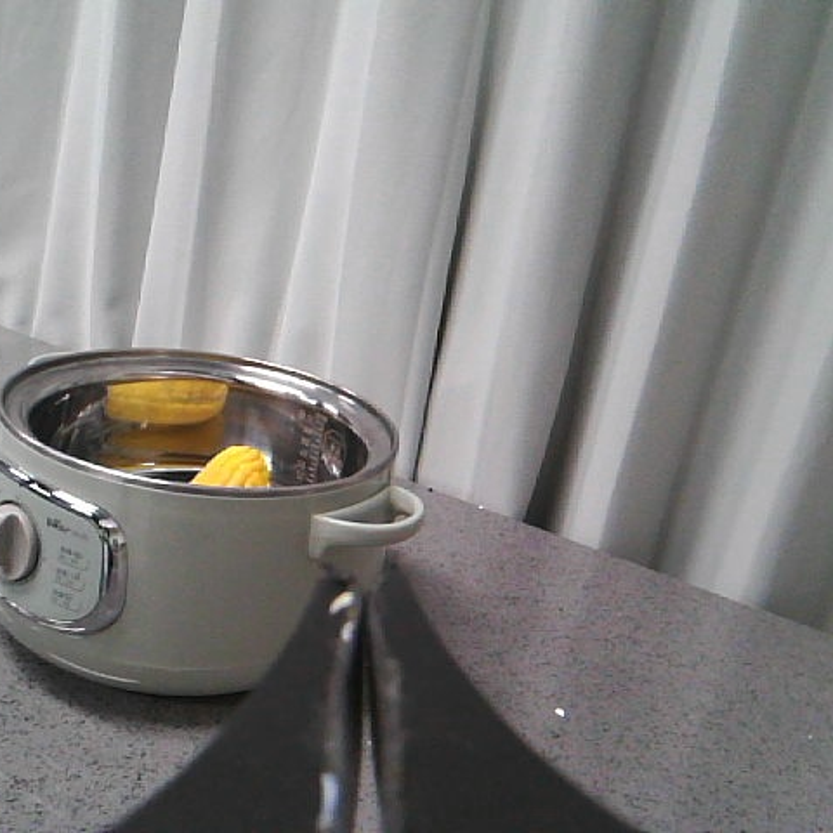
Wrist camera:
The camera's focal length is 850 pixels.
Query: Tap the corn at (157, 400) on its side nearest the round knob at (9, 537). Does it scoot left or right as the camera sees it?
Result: right
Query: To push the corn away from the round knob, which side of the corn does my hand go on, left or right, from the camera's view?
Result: left
